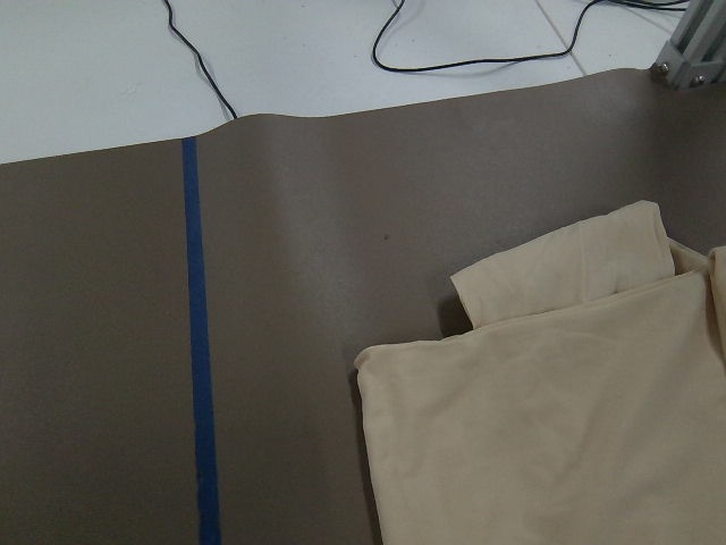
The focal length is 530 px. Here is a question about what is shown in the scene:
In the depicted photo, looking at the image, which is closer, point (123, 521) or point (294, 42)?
point (123, 521)

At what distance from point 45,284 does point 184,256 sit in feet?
0.273

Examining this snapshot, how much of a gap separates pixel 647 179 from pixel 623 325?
0.391 ft

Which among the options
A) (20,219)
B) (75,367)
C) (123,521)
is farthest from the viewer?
(20,219)

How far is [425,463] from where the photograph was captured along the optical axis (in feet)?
0.870

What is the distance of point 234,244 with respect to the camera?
13.17 inches

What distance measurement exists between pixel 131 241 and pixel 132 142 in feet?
0.771

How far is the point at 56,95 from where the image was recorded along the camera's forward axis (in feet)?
1.835

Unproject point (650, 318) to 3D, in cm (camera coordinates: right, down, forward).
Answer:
(16.7, 2.5, 30.8)

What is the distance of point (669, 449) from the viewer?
0.881 ft

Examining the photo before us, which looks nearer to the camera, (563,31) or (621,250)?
(621,250)

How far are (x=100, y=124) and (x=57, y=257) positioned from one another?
26.4 cm

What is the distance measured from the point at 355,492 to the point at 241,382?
8.4 centimetres

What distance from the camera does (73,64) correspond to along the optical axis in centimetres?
58.6

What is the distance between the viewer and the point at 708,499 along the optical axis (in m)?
0.256

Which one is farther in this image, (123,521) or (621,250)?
(621,250)

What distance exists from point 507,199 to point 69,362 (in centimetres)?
28.5

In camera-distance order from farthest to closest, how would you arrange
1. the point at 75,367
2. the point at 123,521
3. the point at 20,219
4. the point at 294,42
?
the point at 294,42 → the point at 20,219 → the point at 75,367 → the point at 123,521

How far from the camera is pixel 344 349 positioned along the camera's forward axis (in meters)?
0.298

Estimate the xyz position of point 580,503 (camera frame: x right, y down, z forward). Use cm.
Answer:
(10.5, 11.0, 25.5)

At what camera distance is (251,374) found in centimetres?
29.0

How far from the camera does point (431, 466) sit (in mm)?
265

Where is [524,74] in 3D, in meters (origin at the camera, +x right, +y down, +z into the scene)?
(0.178, -0.222, 0.583)
